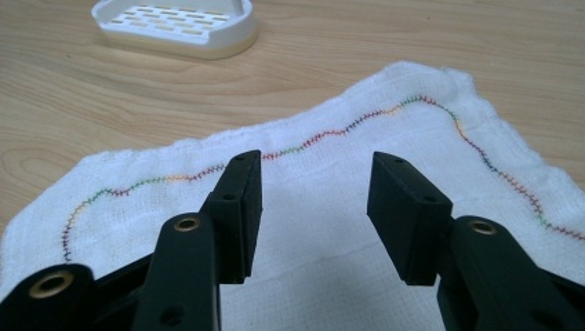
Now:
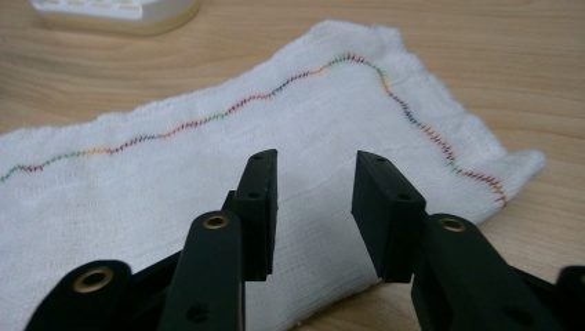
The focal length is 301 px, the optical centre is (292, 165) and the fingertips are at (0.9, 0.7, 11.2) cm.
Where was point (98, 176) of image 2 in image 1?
[180, 204]
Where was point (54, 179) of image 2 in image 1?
[141, 205]
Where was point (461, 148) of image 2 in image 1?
[549, 201]
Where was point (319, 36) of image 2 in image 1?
[392, 76]
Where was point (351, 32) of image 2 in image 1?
[424, 74]
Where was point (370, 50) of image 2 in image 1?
[442, 93]
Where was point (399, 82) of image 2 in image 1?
[473, 127]
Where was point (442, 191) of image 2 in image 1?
[535, 245]
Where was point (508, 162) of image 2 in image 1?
out of view
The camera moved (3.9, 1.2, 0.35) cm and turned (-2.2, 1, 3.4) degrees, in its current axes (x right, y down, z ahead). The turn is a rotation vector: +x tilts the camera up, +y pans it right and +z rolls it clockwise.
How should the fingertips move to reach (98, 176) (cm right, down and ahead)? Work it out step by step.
Match in image 1: (180, 204)
Lens distortion: small
Corrected for the turn = (180, 204) rotated by (2.2, -1, -3.4) degrees = (177, 199)
Disparity in x = 177 - 98 = 79 px
Pixels from centre = 177 - 292 = -115 px
Depth = (focal length × move right - pixels from centre × move ahead) / disparity = (301 × 3.9 - (-115) × 0.35) / 79 = (1173.9 - (-40.25)) / 79 = 1214.15 / 79 = 15.4 cm
Right of the camera = (x - centre x) × depth / focal length = (98 - 292) × 15.4 / 301 = -9.9 cm
Down from the camera = (y - centre y) × depth / focal length = (176 - 165) × 15.4 / 301 = 0.6 cm
From the fingertips = (right, down, depth) - fingertips = (-9.9, 0.6, 15.4) - (0.9, 0.7, 11.2) = (-10.8, -0.1, 4.2) cm
Between the fingers? no
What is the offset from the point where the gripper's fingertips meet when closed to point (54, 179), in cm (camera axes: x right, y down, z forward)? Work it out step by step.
Match in image 1: (141, 205)
Lens distortion: small
Corrected for the turn = (141, 205) rotated by (2.2, -1, -3.4) degrees = (137, 203)
Disparity in x = 137 - 54 = 83 px
Pixels from centre = 137 - 292 = -155 px
Depth = (focal length × move right - pixels from centre × move ahead) / disparity = (301 × 3.9 - (-155) × 0.35) / 83 = (1173.9 - (-54.25)) / 83 = 1228.15 / 83 = 14.8 cm
Right of the camera = (x - centre x) × depth / focal length = (54 - 292) × 14.8 / 301 = -11.7 cm
Down from the camera = (y - centre y) × depth / focal length = (179 - 165) × 14.8 / 301 = 0.7 cm
From the fingertips = (right, down, depth) - fingertips = (-11.7, 0.7, 14.8) - (0.9, 0.7, 11.2) = (-12.6, 0.0, 3.6) cm
Between the fingers? no
